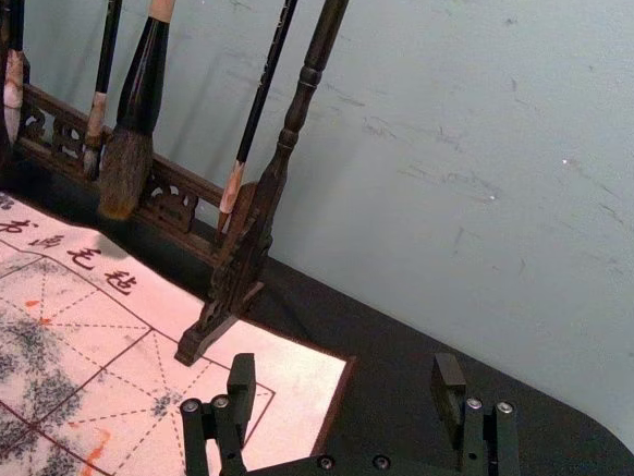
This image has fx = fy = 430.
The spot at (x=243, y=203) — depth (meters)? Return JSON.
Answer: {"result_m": 0.29}
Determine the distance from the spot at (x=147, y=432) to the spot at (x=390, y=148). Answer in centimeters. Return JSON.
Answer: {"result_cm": 29}
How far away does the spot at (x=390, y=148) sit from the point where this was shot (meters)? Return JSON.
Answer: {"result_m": 0.38}
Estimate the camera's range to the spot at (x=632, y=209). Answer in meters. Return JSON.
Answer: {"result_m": 0.34}
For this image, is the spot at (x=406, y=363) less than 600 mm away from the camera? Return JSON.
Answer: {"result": true}
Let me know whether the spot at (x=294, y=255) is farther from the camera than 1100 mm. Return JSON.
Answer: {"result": false}
